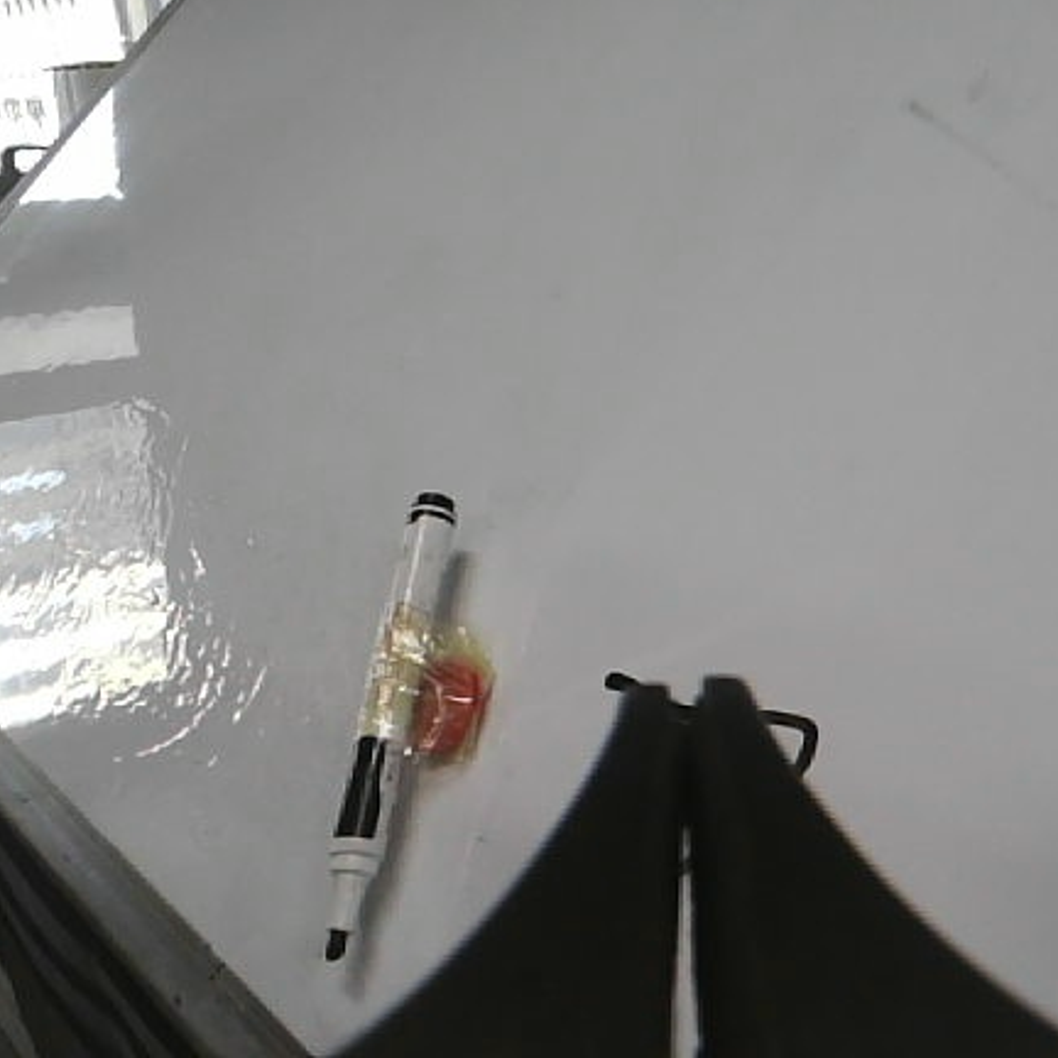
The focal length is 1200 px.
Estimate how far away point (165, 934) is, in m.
0.366
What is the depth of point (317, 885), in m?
0.344
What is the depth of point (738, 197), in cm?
43.0
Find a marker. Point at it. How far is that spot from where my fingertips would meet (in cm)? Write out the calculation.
Where the fingertips would meet: pixel (695, 770), depth ≈ 11.7 cm
Marker: pixel (410, 640), depth ≈ 36.4 cm
Forward = object depth - fingertip depth = 36.4 - 11.7 = 24.7 cm
Right of the fingertips ≈ -8.5 cm
Down from the fingertips ≈ 2.8 cm
Distance = √(forward² + right² + down²) = √(24.7² + (-8.5)² + 2.8²) = 26.3 cm
